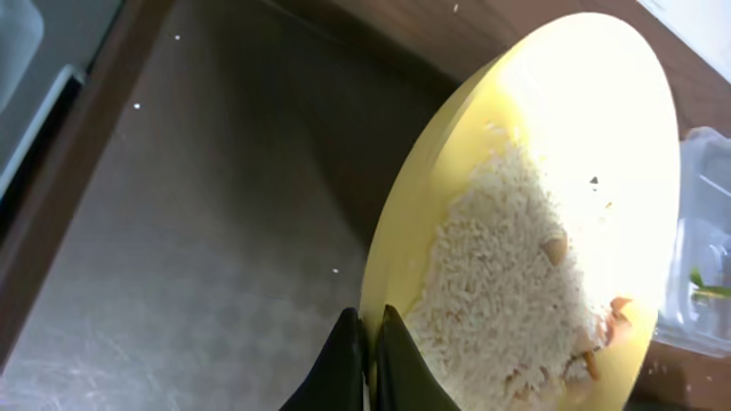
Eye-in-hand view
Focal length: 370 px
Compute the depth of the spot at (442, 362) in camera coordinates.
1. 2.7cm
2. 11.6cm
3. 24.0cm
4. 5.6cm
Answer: 2
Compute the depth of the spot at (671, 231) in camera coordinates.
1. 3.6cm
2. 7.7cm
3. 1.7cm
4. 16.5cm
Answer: 4
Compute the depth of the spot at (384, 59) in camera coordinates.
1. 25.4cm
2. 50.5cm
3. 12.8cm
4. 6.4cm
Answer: 1
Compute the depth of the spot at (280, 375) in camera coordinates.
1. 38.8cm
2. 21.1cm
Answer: 2
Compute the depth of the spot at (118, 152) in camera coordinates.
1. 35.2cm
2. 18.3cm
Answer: 2
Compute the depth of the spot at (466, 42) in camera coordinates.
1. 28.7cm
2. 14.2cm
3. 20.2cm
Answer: 1
